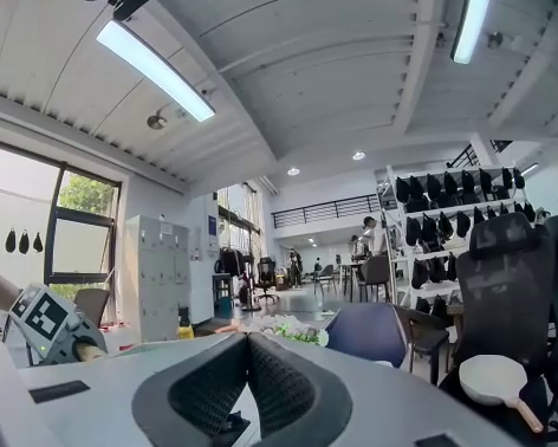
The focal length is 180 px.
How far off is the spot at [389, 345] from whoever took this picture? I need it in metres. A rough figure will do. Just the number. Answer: 0.69
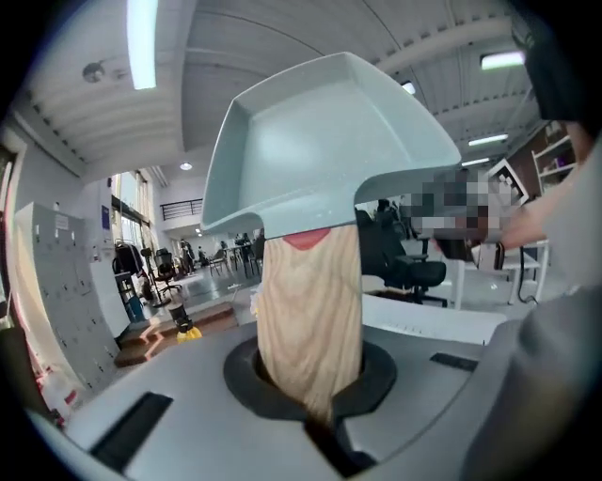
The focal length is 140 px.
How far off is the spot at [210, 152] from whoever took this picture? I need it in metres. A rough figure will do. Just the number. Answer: 1.94
